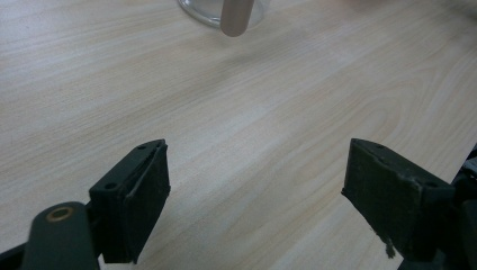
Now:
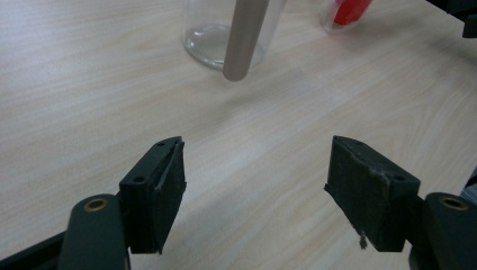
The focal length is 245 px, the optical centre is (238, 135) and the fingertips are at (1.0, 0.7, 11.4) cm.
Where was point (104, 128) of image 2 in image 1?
[92, 87]
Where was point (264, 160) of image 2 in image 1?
[266, 120]
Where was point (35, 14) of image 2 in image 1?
out of view
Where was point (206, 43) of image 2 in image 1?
out of view
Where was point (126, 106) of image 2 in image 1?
[116, 63]
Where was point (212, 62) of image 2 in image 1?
[208, 19]
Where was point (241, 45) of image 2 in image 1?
out of view
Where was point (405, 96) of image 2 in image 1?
[414, 58]
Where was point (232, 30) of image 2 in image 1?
out of view
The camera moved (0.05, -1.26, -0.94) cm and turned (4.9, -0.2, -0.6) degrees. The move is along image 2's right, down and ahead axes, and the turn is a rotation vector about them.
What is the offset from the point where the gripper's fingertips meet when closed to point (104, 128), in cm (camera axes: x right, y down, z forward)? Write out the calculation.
Match in image 1: (92, 87)
Lens distortion: small
Corrected for the turn = (92, 87) rotated by (-4.9, 0.2, 0.6) degrees = (95, 107)
Shift in y = 107 - 128 = -21 px
Pixels from centre = 107 - 135 = -28 px
Depth = (focal length * move down - pixels from centre * move ahead) / shift = (245 * (-1.26) - (-28) * (-0.94)) / (-21) = (-308.7 - 26.32) / (-21) = -335.02 / (-21) = 16.0 cm
Right of the camera ~ -8.9 cm
Down from the camera ~ -0.4 cm
Offset = (right, down, depth) - fingertips = (-8.9, -0.4, 16.0) - (1.0, 0.7, 11.4) = (-9.9, -1.1, 4.6) cm
Would the fingertips close on that exact spot? no
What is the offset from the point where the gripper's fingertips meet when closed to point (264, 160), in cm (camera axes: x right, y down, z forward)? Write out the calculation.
Match in image 1: (266, 120)
Lens distortion: small
Corrected for the turn = (266, 120) rotated by (-4.9, 0.2, 0.6) degrees = (267, 141)
Shift in y = 141 - 160 = -19 px
Pixels from centre = 141 - 135 = 6 px
Depth = (focal length * move down - pixels from centre * move ahead) / shift = (245 * (-1.26) - 6 * (-0.94)) / (-19) = (-308.7 - (-5.64)) / (-19) = -303.06 / (-19) = 16.0 cm
Right of the camera = (x - centre x) * depth / focal length = (264 - 238) * 16.0 / 245 = 1.7 cm
Down from the camera = (y - centre y) * depth / focal length = (160 - 135) * 16.0 / 245 = 1.6 cm
Offset = (right, down, depth) - fingertips = (1.7, 1.6, 16.0) - (1.0, 0.7, 11.4) = (0.7, 0.9, 4.6) cm
Would the fingertips close on that exact spot? no
